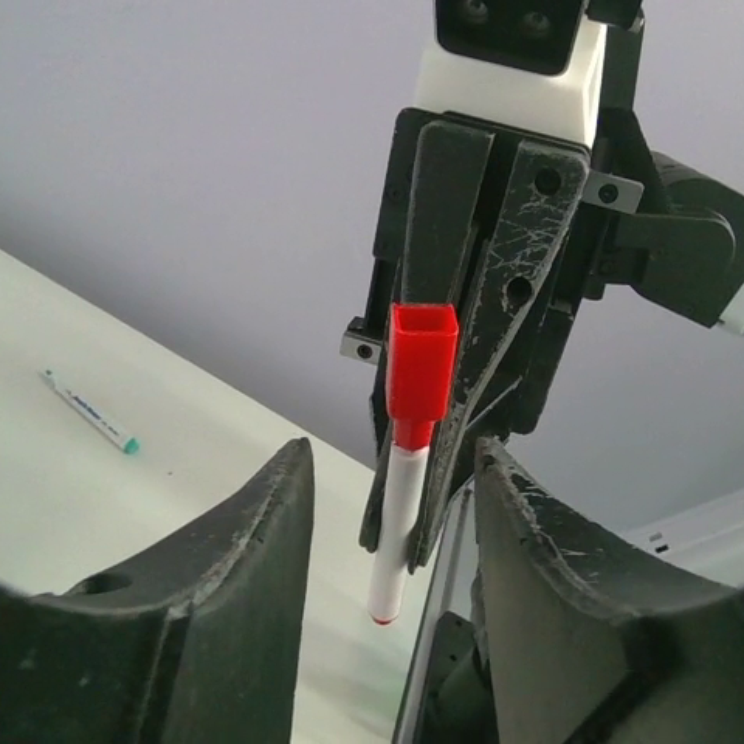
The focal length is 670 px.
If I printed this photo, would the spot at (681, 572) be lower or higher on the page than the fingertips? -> Lower.
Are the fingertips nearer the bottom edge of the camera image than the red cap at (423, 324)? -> Yes.
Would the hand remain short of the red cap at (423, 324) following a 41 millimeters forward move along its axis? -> No.
